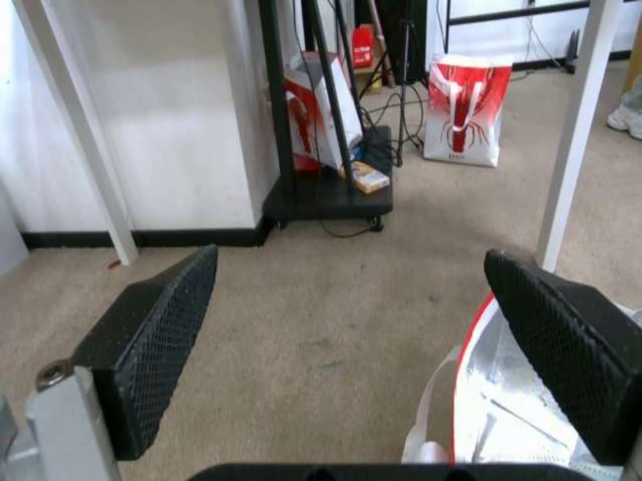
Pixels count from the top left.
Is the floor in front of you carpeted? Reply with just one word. Yes
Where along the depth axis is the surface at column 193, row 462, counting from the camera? 53.6 centimeters
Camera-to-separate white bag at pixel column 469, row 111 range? 120.8 centimeters
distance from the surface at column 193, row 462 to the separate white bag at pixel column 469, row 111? 120.3 centimeters
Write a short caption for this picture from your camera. An open robot gripper hovers over a beige carpet near a shiny-lined bag, with a black wheeled stand and red and white bags in the background.
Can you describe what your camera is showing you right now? My two dark, textured gripper fingers are open above a beige carpeted floor, with the rim and shiny silver lining of an open bag at the lower right. Farther back, a black wheeled stand holds a red and white bag and some other items, and another white bag with a red lobster-like picture stands on the floor. White walls with dark baseboards and some loose cables are also in view.
